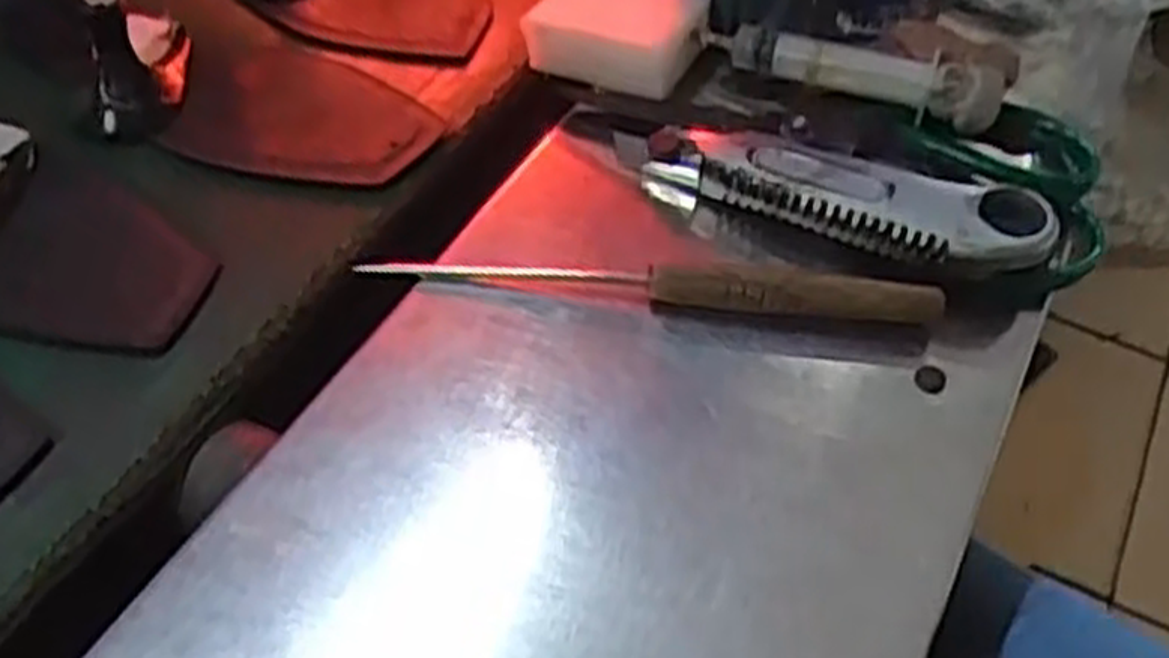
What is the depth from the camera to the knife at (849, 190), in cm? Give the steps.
Edge pixels: (647, 159), (1054, 244)
Real size across the line of sight ≈ 15.1 cm
Size in the image = √((1054 − 647)² + (244 − 159)²) = 416 px
Focal length ≈ 1190 px
Distance = focal length × real size / size in the image = 1190 × 15.1 / 416 = 43.2 cm
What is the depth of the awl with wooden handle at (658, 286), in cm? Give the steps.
Edge pixels: (352, 267), (946, 308)
Real size across the line of sight ≈ 20.4 cm
Size in the image = √((946 − 352)² + (308 − 267)²) = 595 px
Distance = focal length × real size / size in the image = 1190 × 20.4 / 595 = 40.8 cm
